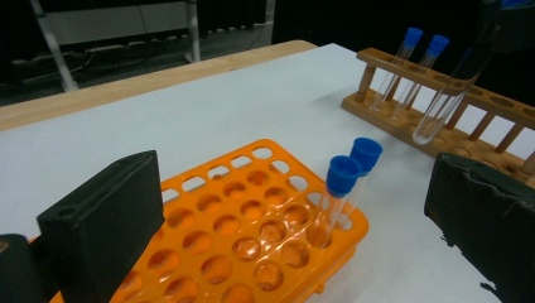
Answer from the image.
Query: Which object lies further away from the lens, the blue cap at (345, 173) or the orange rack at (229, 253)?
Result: Depth comparison of the blue cap at (345, 173) and the orange rack at (229, 253): the farther is the orange rack.
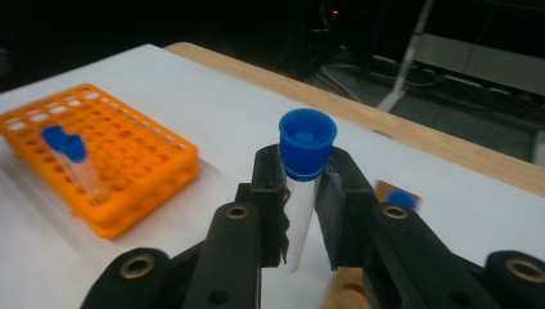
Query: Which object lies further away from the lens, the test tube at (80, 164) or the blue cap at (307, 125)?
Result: Depth comparison of the test tube at (80, 164) and the blue cap at (307, 125): the farther is the test tube.
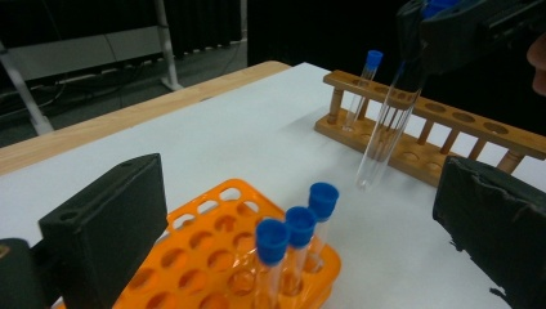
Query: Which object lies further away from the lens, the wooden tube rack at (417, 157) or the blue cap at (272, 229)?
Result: Depth comparison of the wooden tube rack at (417, 157) and the blue cap at (272, 229): the farther is the wooden tube rack.
